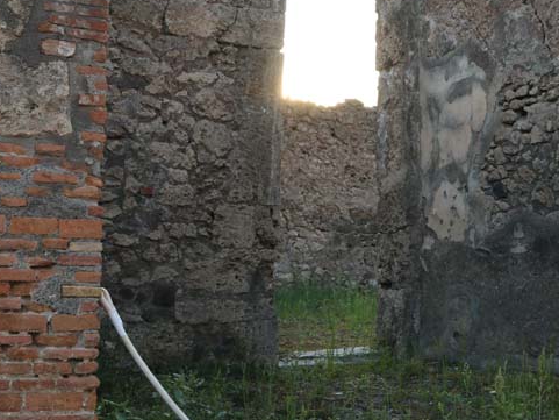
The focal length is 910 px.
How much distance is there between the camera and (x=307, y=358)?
6.87m

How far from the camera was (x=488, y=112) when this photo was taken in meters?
6.22

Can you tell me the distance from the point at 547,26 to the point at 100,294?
148 inches

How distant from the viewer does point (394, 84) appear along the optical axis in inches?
287

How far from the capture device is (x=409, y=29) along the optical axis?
7138 millimetres

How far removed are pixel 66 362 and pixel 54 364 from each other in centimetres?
4

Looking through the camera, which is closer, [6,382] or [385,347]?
[6,382]

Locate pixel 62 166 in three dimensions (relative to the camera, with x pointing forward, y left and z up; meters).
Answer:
(3.20, 0.73, 0.15)

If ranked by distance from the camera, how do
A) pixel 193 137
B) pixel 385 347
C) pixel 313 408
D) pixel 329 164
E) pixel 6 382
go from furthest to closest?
pixel 329 164 > pixel 385 347 > pixel 193 137 > pixel 313 408 > pixel 6 382

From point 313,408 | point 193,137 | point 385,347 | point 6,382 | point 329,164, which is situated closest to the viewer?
point 6,382

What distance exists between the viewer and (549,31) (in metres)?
5.76

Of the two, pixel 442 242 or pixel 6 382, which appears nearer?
pixel 6 382

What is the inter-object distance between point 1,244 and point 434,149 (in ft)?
13.8

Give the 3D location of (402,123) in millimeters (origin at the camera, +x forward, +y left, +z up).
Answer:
(7135, -971, 679)

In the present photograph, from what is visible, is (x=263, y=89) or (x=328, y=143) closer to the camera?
(x=263, y=89)

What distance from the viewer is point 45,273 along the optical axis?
3.14 meters

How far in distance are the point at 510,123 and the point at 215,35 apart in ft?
6.71

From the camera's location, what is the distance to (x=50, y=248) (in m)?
3.15

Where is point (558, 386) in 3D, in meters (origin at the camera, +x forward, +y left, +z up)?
(5.14, -1.61, -1.02)

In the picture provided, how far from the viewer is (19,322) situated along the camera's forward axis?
3.10m

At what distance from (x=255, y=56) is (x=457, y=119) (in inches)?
60.4

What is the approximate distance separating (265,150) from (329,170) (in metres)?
7.62

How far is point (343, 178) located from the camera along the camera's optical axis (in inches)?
544
